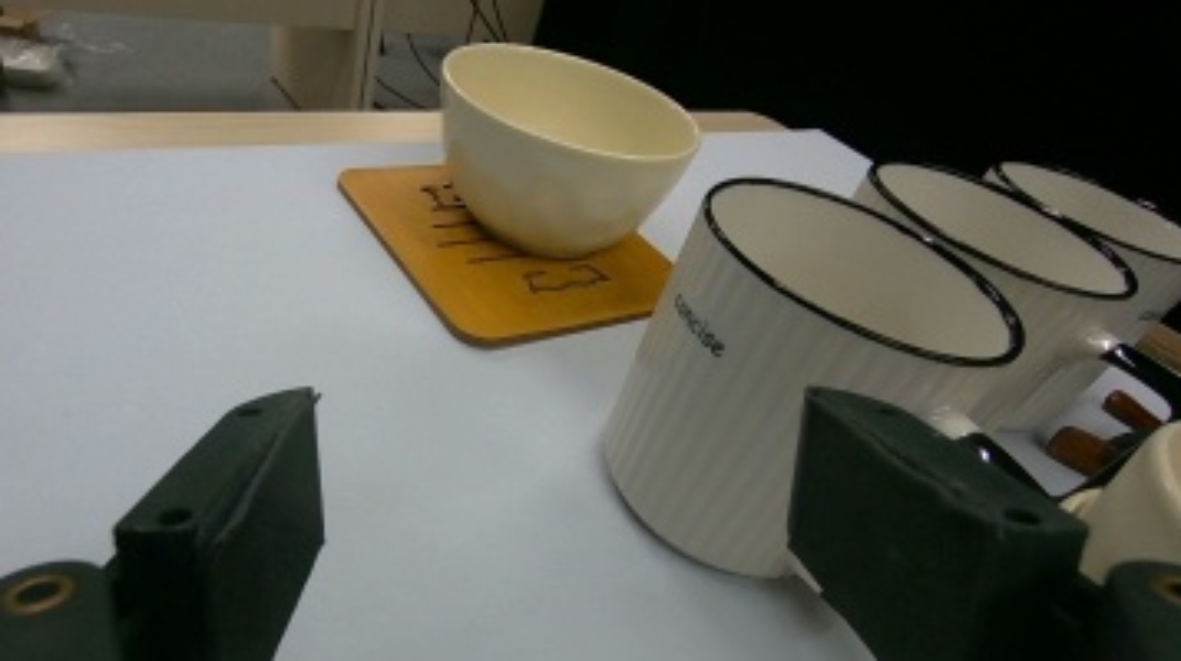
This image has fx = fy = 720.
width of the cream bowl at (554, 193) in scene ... 0.100 m
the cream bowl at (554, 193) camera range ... 0.294 m
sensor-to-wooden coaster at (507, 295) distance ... 0.307 m
